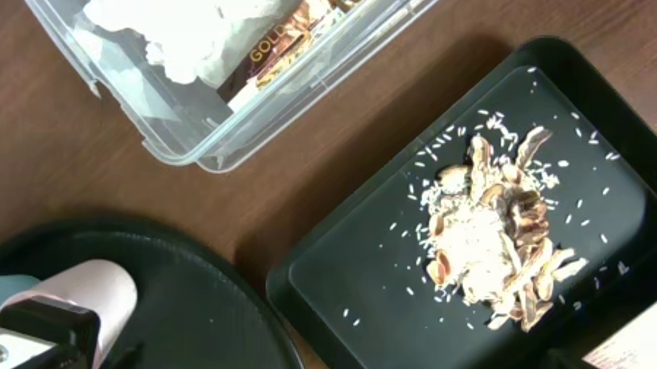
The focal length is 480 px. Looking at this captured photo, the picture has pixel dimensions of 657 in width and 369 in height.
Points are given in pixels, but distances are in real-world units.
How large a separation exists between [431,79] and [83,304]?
0.984ft

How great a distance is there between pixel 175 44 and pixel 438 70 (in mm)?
199

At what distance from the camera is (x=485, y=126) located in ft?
1.185

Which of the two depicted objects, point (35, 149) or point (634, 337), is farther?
point (35, 149)

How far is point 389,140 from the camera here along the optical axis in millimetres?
373

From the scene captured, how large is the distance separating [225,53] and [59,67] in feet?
0.535

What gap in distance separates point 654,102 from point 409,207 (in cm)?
19.1

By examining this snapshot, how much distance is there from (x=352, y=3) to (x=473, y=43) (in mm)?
97

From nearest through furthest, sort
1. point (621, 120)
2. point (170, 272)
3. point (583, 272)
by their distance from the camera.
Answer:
1. point (621, 120)
2. point (583, 272)
3. point (170, 272)

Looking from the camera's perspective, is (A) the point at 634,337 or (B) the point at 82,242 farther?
(B) the point at 82,242

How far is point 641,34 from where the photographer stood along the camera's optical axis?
1.159 feet

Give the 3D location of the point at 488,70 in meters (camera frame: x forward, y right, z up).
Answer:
(0.365, 0.120, 0.086)

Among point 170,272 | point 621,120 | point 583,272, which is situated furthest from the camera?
point 170,272

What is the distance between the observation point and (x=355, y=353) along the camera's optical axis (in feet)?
1.230

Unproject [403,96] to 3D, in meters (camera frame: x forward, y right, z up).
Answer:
(0.372, 0.058, 0.068)

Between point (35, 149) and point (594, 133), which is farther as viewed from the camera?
point (35, 149)

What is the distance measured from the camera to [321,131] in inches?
14.91

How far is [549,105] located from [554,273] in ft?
0.406

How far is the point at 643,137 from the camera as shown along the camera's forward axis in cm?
32.4

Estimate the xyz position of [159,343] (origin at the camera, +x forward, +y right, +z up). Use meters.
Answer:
(0.391, -0.143, -0.135)

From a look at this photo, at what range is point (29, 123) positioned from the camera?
407 millimetres

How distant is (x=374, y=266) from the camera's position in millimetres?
372

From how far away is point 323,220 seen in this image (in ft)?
1.179
